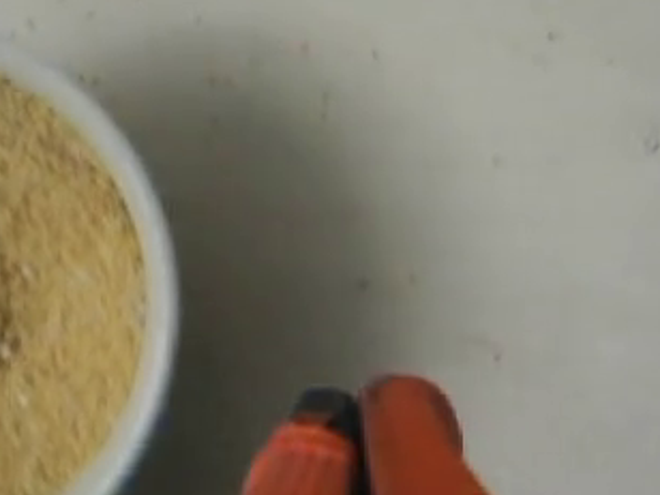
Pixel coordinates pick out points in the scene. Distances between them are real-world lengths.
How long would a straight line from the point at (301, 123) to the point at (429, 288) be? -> Measured point to point, the point at (301, 123) and the point at (429, 288) are 0.052 m apart.
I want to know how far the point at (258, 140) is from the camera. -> From the viewpoint of this photo, the point at (258, 140) is 0.262 m away.
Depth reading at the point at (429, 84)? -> The photo places the point at (429, 84) at a depth of 0.260 m.
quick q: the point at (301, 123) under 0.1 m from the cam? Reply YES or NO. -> NO
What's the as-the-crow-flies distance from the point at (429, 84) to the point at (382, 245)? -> The real-world distance between the point at (429, 84) and the point at (382, 245) is approximately 0.042 m.
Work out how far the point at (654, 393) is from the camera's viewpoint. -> The point at (654, 393) sits 0.263 m from the camera.
